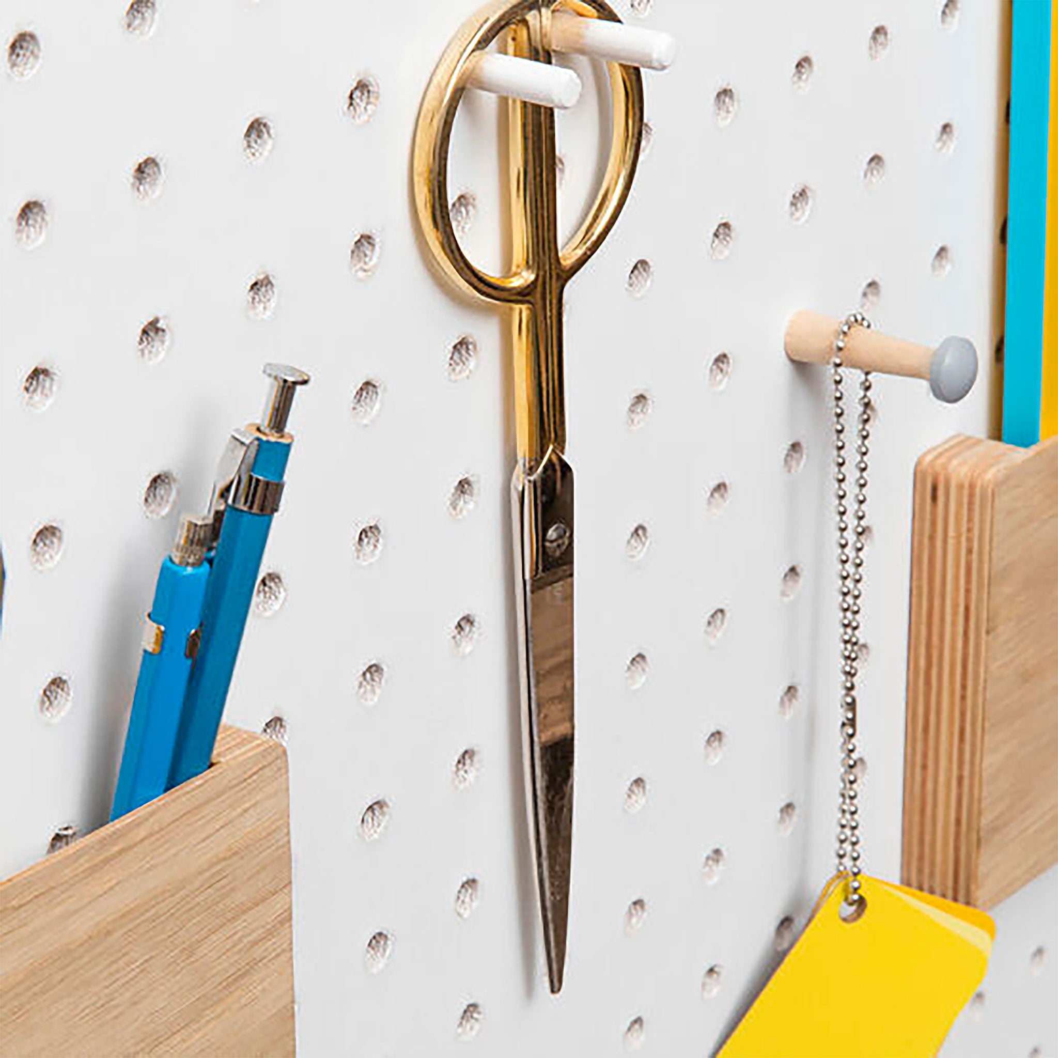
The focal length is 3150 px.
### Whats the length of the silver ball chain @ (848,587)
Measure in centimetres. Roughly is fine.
Best guess, 14 cm.

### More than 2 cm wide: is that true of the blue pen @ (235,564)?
Nope.

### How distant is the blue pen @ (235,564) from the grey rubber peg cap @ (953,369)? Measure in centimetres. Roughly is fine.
Around 18 cm.

